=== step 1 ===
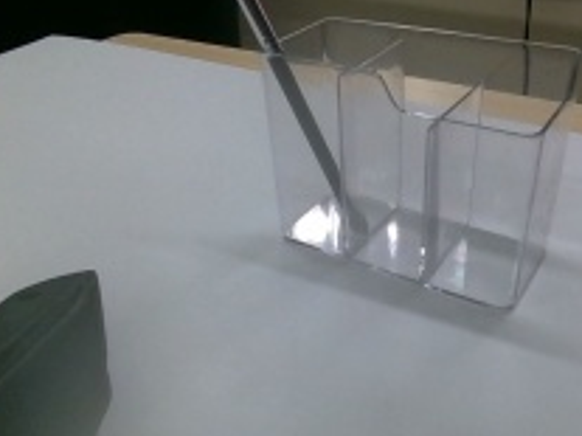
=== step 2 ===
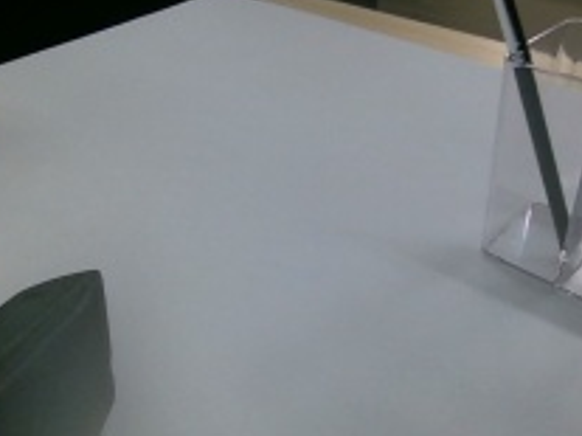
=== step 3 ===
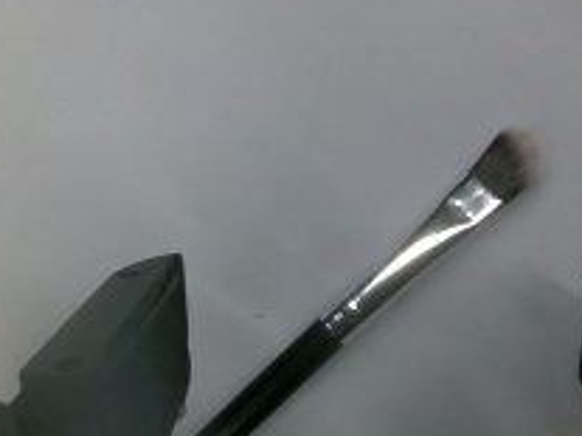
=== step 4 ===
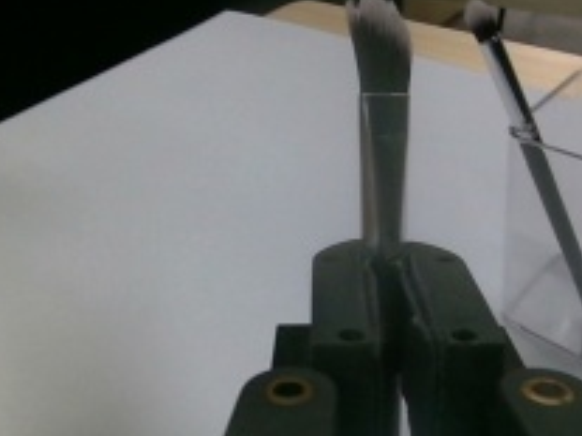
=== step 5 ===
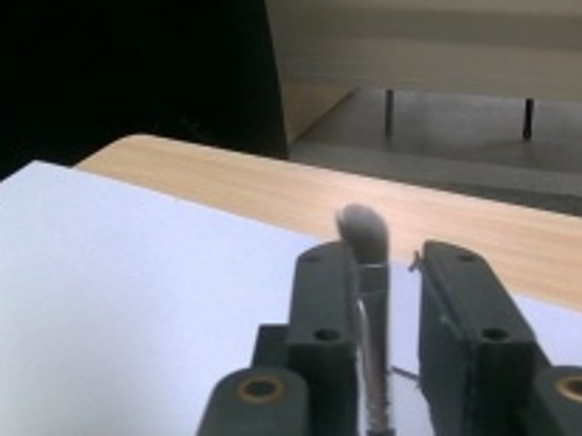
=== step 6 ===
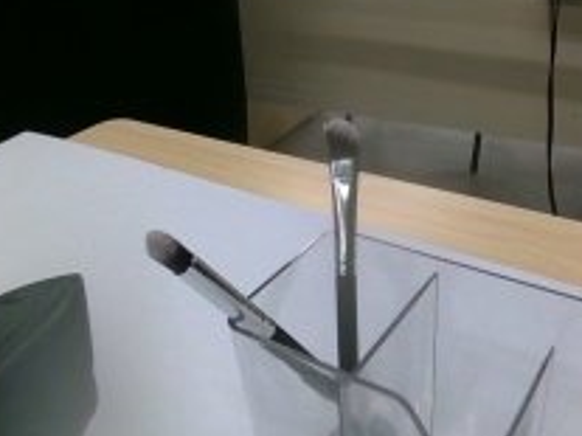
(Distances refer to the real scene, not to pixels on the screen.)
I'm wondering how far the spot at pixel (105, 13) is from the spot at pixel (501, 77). Roughly 87.0 cm.
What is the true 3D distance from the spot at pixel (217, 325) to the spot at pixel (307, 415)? Roughly 16.2 cm.
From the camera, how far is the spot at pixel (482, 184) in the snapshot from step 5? Roughly 160.5 cm.
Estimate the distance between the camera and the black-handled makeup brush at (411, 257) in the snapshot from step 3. Roughly 11.9 cm.
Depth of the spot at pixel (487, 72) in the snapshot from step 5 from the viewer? Roughly 141.4 cm.
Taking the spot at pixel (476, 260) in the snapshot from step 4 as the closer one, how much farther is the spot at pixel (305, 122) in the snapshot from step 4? Roughly 14.2 cm.
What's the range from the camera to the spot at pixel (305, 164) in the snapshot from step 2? Roughly 37.9 cm.
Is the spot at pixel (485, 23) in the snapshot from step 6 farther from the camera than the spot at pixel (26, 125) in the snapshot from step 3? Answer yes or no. Yes.
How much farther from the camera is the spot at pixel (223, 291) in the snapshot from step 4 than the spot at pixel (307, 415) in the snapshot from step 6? 14.6 cm.
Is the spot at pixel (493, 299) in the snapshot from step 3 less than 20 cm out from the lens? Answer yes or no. Yes.
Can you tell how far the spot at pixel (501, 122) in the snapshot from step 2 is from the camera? Roughly 25.4 cm.
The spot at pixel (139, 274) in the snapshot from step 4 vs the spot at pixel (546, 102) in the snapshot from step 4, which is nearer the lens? The spot at pixel (546, 102) in the snapshot from step 4.
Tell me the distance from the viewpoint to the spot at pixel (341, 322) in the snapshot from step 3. Roughly 12.1 cm.
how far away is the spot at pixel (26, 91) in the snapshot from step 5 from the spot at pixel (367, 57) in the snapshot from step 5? Roughly 83.2 cm.
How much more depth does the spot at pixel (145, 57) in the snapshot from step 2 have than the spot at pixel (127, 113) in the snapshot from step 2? Roughly 8.8 cm.
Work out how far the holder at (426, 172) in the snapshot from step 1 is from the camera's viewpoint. Roughly 24.8 cm.
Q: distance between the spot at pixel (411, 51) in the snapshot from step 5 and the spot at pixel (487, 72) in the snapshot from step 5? Roughly 19.4 cm.
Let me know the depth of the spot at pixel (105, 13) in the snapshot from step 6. Roughly 125.4 cm.
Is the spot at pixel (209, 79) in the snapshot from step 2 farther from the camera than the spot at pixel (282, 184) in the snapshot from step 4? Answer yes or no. Yes.
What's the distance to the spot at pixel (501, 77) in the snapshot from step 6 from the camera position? Roughly 140.7 cm.
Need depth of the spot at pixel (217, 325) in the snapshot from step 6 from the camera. Roughly 33.6 cm.
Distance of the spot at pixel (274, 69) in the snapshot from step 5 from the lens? Roughly 132.9 cm.
